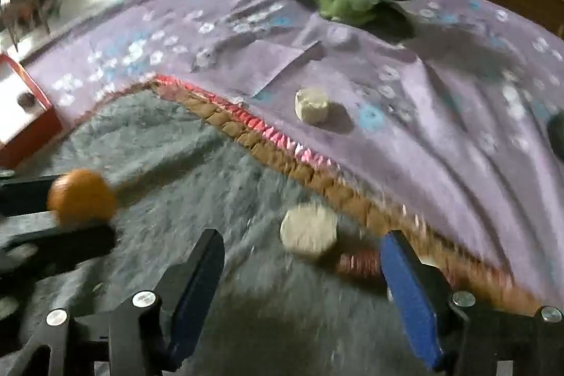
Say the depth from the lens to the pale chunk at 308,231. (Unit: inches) 5.9
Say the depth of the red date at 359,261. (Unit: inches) 5.7
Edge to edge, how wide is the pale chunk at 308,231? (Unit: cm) 2.8
